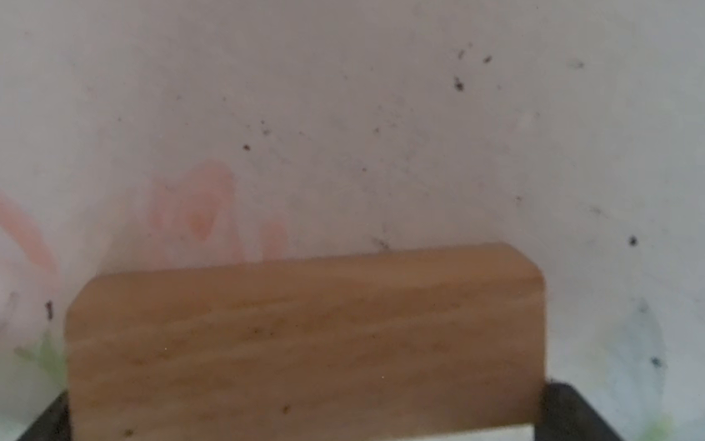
**Question:** If I'm looking through this camera, how far away is the point at 141,163?
1) 0.036m 2) 0.094m 3) 0.058m 4) 0.153m
**Answer:** 2

**Question:** Which of these is closer to the viewer: the point at 280,384 or the point at 557,308?
1) the point at 557,308 2) the point at 280,384
**Answer:** 2

**Question:** Tell me the distance from the viewpoint to the point at 648,113.
1) 0.194m 2) 0.109m
**Answer:** 2

**Question:** Can you tell how far the point at 464,178 is from the camera?
1) 0.162m 2) 0.068m 3) 0.044m 4) 0.105m
**Answer:** 4

**Question:** How far does the point at 470,9 lie from the point of view of this shot?
1) 0.149m 2) 0.098m
**Answer:** 2

**Question:** I'd like the distance from the camera to the point at 616,185.
1) 0.209m 2) 0.111m
**Answer:** 2

**Question:** Please determine how far apart the point at 616,185 and the point at 141,163 are.
1) 0.190m 2) 0.088m
**Answer:** 2

